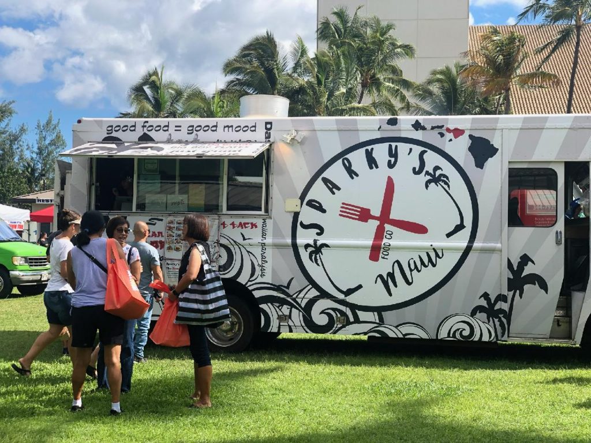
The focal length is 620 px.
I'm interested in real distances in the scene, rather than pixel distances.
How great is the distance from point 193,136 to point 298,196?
167cm

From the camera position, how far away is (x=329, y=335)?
994 cm

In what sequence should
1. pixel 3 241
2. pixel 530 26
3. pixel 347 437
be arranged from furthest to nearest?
1. pixel 530 26
2. pixel 3 241
3. pixel 347 437

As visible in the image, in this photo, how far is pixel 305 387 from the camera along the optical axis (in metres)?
6.30

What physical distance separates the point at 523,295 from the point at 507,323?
39 centimetres

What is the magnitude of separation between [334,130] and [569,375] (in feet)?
13.1

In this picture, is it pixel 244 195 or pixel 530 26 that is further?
pixel 530 26

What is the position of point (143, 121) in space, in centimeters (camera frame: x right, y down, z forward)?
(-206, -136, 836)

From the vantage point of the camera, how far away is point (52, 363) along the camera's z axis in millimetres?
7359

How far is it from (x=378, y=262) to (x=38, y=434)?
4.31 m

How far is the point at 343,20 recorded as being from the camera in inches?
1352

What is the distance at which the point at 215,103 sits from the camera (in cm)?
3000

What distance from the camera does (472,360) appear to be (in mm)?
7832

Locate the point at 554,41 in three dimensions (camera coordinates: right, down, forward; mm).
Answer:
(12686, -8819, 30078)

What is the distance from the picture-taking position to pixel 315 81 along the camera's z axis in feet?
99.8

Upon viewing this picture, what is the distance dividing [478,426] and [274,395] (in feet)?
6.31

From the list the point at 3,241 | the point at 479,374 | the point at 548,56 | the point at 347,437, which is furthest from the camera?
the point at 548,56

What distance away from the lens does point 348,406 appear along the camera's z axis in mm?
5602

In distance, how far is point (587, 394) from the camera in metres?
6.00

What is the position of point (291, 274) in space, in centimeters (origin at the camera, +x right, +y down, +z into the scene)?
(-5, 68, 781)

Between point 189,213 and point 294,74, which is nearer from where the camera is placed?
point 189,213

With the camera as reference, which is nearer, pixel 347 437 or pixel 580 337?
pixel 347 437

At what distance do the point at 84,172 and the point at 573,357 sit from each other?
274 inches
